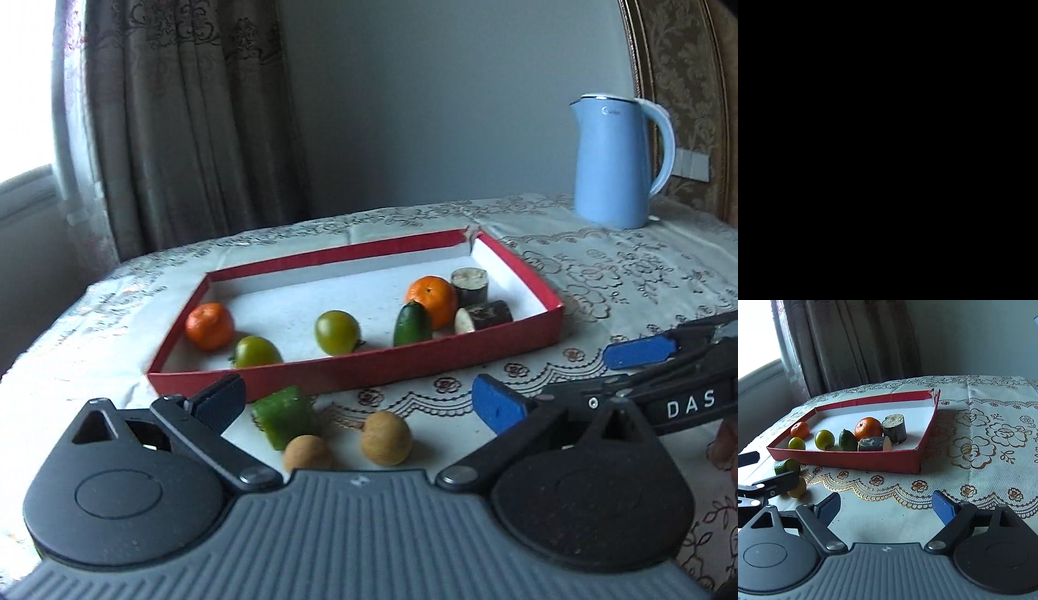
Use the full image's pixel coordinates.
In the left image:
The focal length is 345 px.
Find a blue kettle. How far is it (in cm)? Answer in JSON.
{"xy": [618, 161], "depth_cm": 41.7}
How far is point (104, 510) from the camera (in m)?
0.040
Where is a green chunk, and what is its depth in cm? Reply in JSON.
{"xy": [281, 415], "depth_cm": 17.9}
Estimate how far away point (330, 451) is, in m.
0.171
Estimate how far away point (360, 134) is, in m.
1.173
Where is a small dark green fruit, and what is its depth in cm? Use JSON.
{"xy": [412, 323], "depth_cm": 24.1}
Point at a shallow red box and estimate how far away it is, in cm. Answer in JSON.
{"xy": [350, 372], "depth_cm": 21.7}
